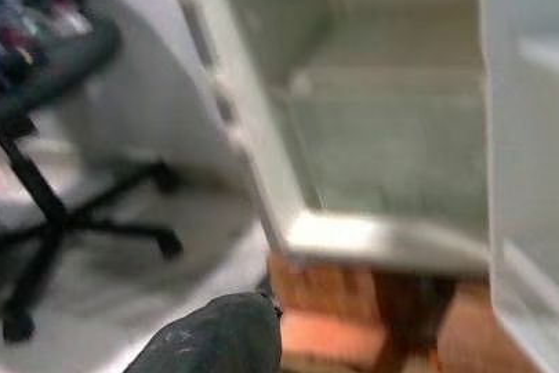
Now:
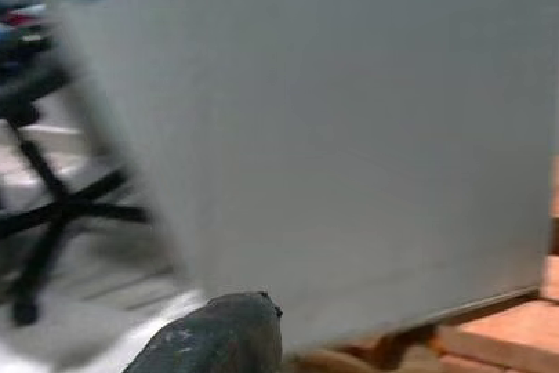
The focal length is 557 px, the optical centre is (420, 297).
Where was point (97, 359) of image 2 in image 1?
out of view
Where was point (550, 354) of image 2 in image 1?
hidden
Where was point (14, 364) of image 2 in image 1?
out of view
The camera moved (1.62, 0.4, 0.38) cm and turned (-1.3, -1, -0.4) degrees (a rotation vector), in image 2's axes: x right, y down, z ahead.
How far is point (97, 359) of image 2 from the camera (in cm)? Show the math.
Match in image 1: out of view, so can't triangulate
Depth by eye ≈ 109.0 cm
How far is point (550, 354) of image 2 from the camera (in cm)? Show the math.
Match in image 1: hidden, so can't triangulate
Depth by eye ≈ 76.6 cm
